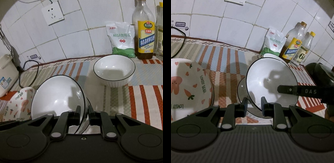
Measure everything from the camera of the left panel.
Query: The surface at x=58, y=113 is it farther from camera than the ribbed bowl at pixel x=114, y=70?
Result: No.
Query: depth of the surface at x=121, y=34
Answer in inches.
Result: About 12.3 inches.
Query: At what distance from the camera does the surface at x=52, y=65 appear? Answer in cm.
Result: I'd estimate 48.2 centimeters.
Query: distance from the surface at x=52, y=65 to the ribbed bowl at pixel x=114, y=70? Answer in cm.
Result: 32.7 centimeters
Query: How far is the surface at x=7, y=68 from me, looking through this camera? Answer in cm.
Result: Depth: 45.3 centimeters.
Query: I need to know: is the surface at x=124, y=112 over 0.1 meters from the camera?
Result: Yes.
